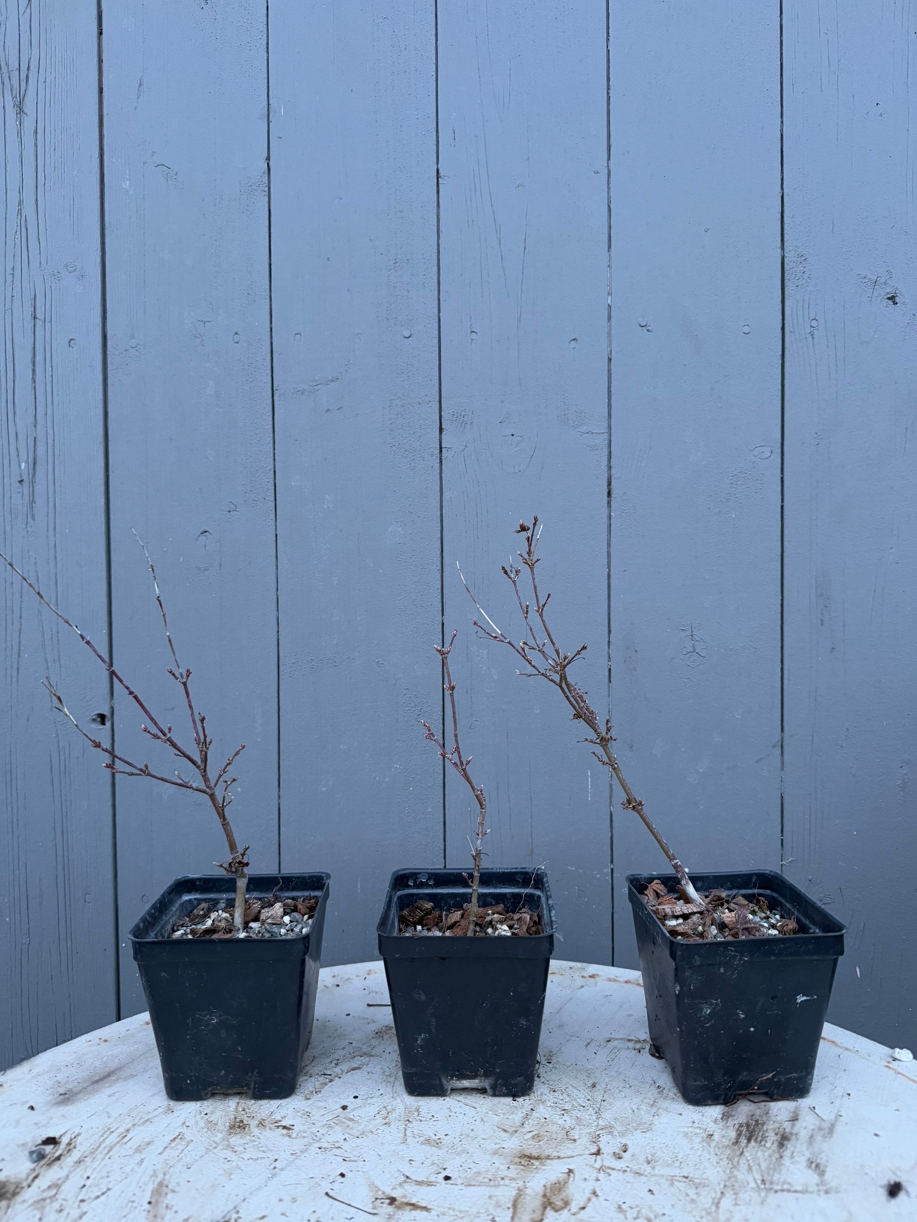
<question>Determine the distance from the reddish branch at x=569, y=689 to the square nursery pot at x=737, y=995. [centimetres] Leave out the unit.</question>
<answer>20.7</answer>
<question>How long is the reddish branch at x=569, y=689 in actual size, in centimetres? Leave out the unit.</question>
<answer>25.7</answer>
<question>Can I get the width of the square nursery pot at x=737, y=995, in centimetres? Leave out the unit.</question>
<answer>10.5</answer>
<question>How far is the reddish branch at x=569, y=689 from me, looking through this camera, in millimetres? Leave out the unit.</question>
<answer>761</answer>
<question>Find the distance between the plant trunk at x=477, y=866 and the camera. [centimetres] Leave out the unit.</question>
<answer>71.7</answer>
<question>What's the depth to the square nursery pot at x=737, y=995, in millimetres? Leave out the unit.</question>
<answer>685</answer>
